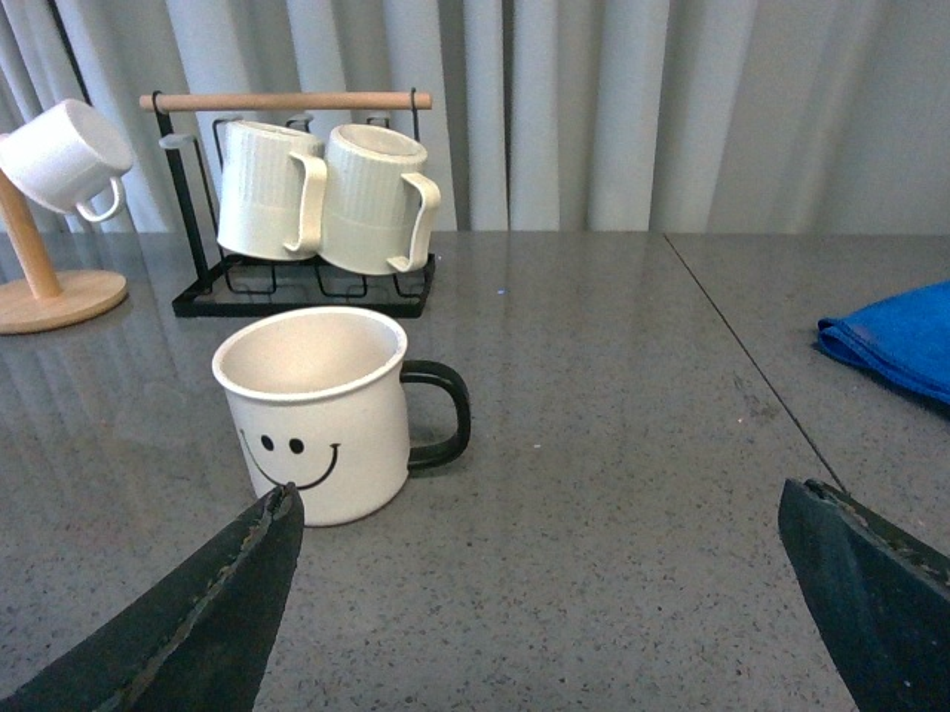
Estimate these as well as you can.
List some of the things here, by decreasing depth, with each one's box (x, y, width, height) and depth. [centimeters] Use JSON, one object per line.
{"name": "black wire dish rack", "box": [140, 88, 295, 229], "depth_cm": 58.9}
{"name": "wooden mug stand", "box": [0, 171, 128, 163], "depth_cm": 55.0}
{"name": "white mug", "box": [0, 99, 134, 123], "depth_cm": 47.4}
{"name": "white mug", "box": [217, 120, 110, 141], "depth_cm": 46.3}
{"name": "white mug", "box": [298, 125, 143, 151], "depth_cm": 45.3}
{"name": "blue cloth", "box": [818, 282, 132, 121], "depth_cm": 43.1}
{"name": "white mug", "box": [212, 307, 259, 220], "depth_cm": 26.5}

